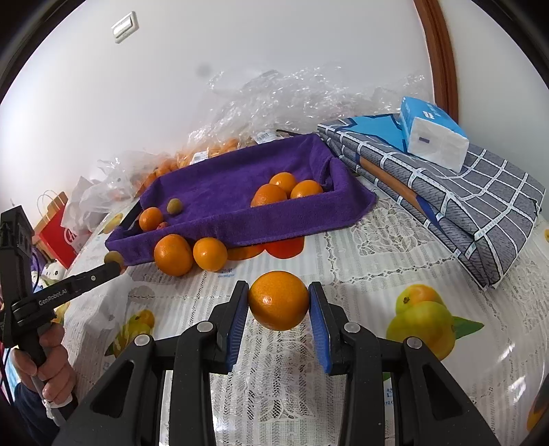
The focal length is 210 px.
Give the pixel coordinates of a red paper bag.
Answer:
(57, 230)

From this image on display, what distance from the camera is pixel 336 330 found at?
0.08 metres

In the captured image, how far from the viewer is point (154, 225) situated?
273 millimetres

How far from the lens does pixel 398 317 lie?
12.1 centimetres

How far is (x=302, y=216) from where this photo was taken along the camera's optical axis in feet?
0.64

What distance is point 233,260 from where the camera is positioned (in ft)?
0.68

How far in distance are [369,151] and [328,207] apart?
0.319 feet

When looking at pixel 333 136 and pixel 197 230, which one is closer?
pixel 197 230

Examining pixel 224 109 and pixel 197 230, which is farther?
pixel 224 109

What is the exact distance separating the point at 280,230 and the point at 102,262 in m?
0.32

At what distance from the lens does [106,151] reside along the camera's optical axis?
0.51 m

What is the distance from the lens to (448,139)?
18.4cm

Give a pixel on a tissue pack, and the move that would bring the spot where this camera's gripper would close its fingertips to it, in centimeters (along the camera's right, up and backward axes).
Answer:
(434,132), offset (19.6, 16.4, -6.0)

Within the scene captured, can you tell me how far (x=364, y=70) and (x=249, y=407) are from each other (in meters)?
0.62

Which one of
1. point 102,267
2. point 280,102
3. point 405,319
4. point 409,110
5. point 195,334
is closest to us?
point 195,334

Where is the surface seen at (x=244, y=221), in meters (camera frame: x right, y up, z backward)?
(-0.032, 0.011, -0.199)

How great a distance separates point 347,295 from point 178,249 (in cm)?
15.9

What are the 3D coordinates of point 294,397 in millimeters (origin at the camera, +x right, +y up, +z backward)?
(10, -98, -98)

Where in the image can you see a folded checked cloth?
(463, 202)

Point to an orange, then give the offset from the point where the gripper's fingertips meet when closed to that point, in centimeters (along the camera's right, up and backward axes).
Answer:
(279, 300), offset (-0.1, 0.2, 2.5)

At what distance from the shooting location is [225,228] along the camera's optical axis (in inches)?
8.00
